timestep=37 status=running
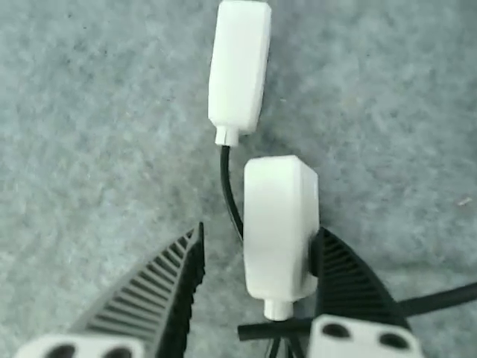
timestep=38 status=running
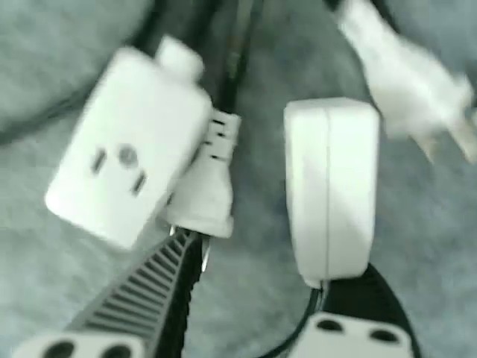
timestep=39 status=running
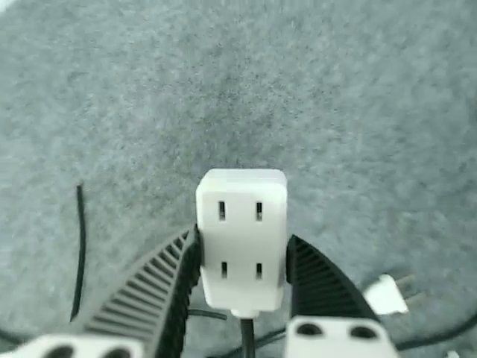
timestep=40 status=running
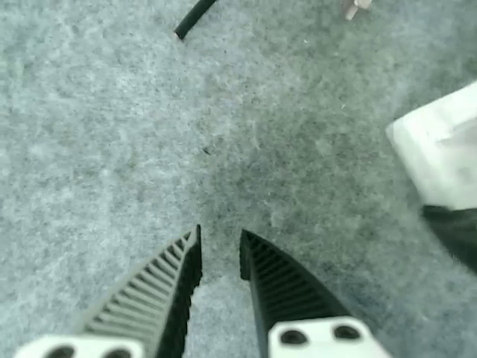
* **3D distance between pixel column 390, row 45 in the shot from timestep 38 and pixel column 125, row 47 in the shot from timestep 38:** 7.0 cm
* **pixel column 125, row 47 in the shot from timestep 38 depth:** 9.3 cm
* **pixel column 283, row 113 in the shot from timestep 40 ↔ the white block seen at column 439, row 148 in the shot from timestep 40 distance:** 5.7 cm
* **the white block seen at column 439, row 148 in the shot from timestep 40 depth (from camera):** 12.1 cm
